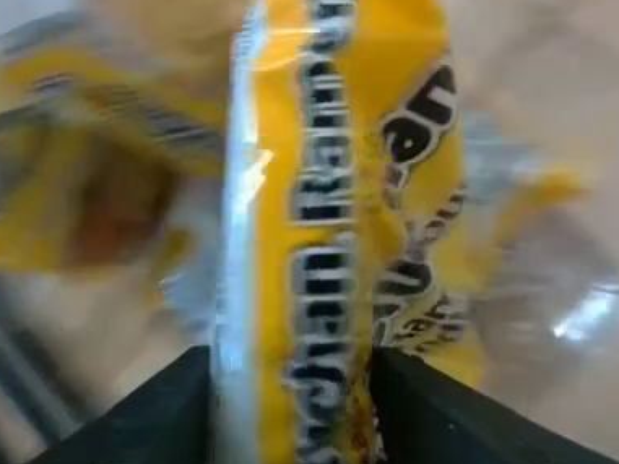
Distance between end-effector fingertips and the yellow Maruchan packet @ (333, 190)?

About 42 millimetres straight-line.

